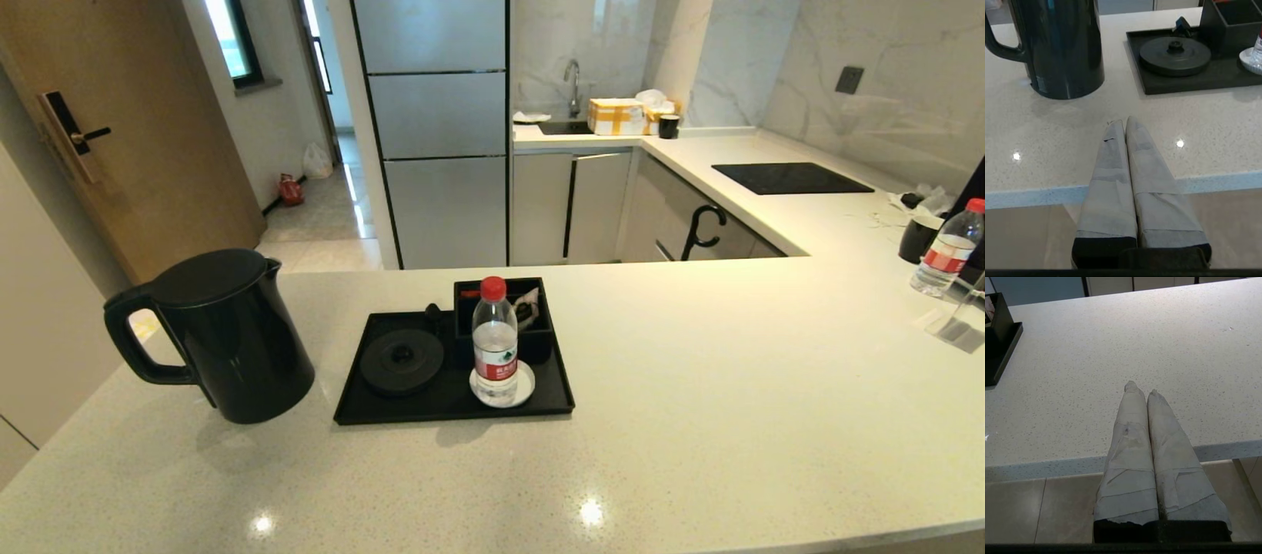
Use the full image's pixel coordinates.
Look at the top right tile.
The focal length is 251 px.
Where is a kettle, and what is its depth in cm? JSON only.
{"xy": [1062, 46], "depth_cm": 38.8}
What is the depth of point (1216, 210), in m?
1.194
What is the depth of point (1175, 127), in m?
0.382
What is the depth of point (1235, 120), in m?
0.384
